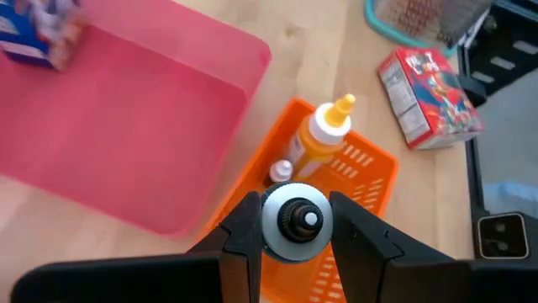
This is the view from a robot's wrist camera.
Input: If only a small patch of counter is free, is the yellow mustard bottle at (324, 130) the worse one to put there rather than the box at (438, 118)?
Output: no
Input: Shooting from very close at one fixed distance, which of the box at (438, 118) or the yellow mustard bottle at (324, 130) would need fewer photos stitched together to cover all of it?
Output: the yellow mustard bottle
